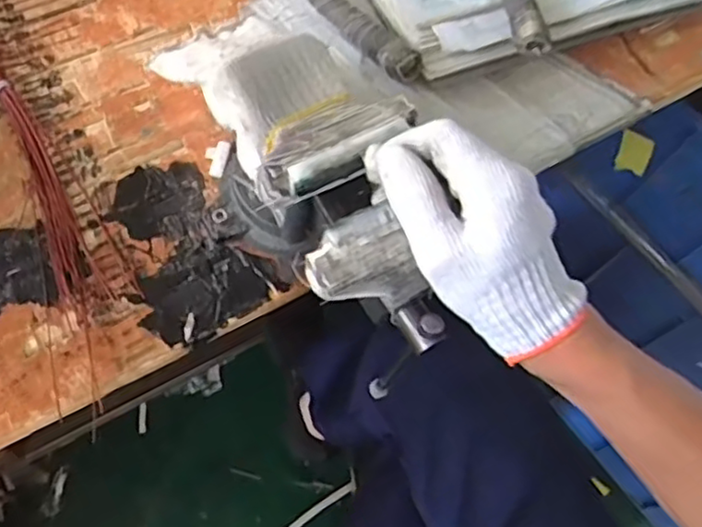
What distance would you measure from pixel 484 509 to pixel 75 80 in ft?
1.581

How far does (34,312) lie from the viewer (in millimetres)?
456

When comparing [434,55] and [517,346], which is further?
[434,55]

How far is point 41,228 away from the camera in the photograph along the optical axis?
477 millimetres

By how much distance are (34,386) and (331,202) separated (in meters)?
0.232

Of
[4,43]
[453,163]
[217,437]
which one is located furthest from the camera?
[217,437]

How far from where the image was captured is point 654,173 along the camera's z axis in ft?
2.636

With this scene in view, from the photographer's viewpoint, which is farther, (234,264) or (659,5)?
(659,5)

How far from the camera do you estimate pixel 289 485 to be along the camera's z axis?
114.6cm

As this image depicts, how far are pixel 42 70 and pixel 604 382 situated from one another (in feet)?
1.578

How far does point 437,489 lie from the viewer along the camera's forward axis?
1.903 ft

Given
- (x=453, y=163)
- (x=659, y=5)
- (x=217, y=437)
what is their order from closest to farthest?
(x=453, y=163) < (x=659, y=5) < (x=217, y=437)

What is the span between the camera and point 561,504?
0.553 m

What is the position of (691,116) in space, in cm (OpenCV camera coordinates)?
(34.0, -15.0, 72.3)

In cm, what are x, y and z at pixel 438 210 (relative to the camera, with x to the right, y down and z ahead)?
(4.6, -2.9, 37.3)

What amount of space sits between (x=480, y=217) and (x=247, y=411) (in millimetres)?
910

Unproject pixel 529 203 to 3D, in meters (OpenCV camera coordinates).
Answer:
(0.093, -0.033, 0.374)

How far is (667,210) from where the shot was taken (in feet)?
2.677

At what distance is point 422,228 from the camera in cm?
37.5

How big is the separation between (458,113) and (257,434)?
0.771 meters

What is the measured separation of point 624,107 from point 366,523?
29.85 inches

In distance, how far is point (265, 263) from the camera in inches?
19.80

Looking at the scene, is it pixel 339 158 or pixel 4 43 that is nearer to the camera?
pixel 339 158
